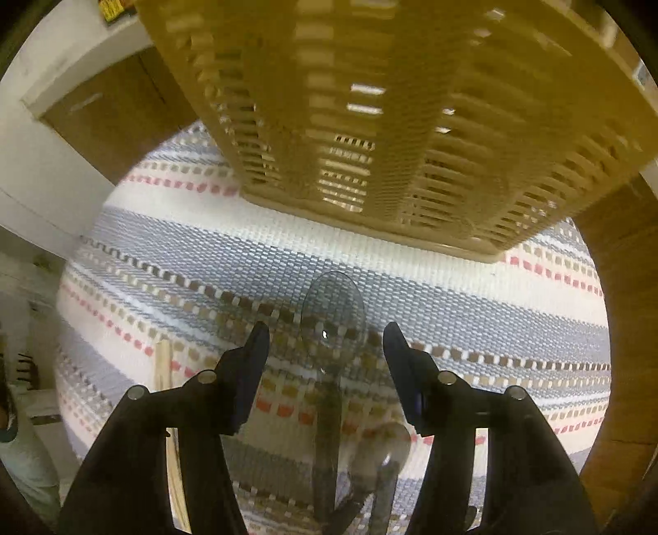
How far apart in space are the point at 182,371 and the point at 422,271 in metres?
0.16

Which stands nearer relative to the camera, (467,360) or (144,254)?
(467,360)

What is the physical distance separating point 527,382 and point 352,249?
0.514 feet

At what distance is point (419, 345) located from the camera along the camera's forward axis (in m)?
0.13

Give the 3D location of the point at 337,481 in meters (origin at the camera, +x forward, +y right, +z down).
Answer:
(0.116, 0.006, 0.132)

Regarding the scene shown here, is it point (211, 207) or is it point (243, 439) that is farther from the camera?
point (211, 207)

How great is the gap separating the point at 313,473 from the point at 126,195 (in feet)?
0.86

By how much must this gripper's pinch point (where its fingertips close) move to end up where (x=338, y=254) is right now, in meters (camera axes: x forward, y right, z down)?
(0.021, 0.005, -0.044)

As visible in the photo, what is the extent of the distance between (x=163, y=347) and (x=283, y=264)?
101 millimetres

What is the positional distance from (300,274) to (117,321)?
0.497ft

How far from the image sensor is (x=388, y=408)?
0.13m

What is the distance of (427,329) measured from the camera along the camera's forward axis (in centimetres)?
13.6

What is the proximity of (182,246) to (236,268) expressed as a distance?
4.7 centimetres

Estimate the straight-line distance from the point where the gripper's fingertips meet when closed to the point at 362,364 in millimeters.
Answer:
27

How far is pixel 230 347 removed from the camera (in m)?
0.14

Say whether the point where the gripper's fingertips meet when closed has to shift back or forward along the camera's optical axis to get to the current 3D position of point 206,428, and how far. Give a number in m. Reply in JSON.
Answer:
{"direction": "back", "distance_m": 0.074}

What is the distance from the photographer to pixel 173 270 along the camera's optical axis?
15.0 cm

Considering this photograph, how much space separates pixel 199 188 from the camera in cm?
16.4

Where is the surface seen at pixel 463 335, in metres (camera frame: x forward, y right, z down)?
(0.133, 0.082, 0.041)

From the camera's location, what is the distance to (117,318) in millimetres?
143

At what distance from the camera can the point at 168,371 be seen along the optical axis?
13.3 cm

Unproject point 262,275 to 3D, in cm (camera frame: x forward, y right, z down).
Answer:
(14.8, -3.9, 0.4)

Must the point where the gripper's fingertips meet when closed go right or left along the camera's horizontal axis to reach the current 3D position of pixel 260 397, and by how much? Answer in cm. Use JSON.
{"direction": "left", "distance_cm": 4.1}

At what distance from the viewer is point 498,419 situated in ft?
0.18

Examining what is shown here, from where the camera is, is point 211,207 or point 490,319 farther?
point 211,207
